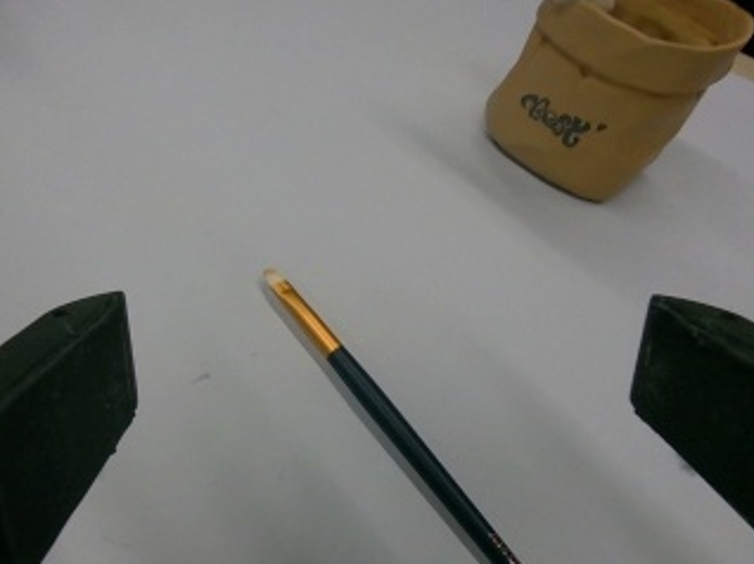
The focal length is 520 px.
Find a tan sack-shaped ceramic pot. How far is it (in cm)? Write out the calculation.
Location: (591, 103)
Opposite edges: (533, 26), (684, 120)
Size in the image = √((684 - 533)² + (120 - 26)²) = 178 px
True size ≈ 7.3 cm
Depth = focal length × true size / size in the image = 520 × 7.3 / 178 = 21.3 cm
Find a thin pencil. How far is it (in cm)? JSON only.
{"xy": [359, 380], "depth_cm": 16.9}
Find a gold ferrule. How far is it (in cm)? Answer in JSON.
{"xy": [309, 321], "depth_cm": 18.2}
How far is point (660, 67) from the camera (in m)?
0.19
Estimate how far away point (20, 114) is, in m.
0.25
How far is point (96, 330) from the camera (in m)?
0.07
